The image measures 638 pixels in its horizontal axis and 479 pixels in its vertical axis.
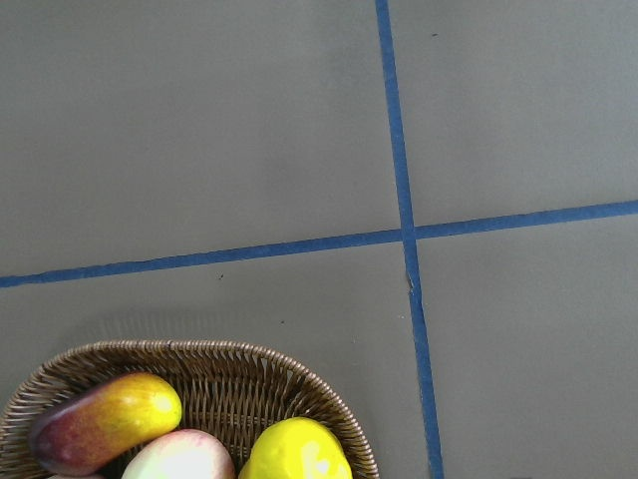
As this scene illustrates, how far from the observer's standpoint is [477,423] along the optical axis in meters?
0.35

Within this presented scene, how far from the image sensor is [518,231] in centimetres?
35.7

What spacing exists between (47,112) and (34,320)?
19.2 centimetres

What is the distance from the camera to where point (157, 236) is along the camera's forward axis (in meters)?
0.40

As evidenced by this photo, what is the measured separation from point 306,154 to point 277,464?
23.4cm

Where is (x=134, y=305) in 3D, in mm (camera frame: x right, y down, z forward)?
(-162, 59, 401)

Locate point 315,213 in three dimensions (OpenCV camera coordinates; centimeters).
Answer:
(-0.4, -2.1, 38.2)

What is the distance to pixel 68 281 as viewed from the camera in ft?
1.35

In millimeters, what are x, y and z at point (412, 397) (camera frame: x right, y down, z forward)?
(72, 125, 361)

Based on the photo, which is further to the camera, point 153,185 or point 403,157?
point 153,185

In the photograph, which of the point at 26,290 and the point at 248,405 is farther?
the point at 26,290

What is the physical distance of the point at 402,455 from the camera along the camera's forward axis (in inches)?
14.14

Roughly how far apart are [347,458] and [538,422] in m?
0.15

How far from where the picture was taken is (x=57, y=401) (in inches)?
14.99

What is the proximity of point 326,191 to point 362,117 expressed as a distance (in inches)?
2.66

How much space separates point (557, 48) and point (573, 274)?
0.580 ft

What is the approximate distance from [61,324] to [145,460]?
16.3 centimetres

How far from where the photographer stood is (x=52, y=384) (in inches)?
14.59

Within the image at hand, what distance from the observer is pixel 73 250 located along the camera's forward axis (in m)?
0.41

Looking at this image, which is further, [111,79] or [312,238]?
[111,79]

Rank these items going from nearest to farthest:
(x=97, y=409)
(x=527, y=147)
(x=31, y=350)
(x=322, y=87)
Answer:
(x=97, y=409), (x=527, y=147), (x=322, y=87), (x=31, y=350)

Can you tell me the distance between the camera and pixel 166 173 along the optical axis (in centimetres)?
40.4

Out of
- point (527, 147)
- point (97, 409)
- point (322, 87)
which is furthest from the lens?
point (322, 87)
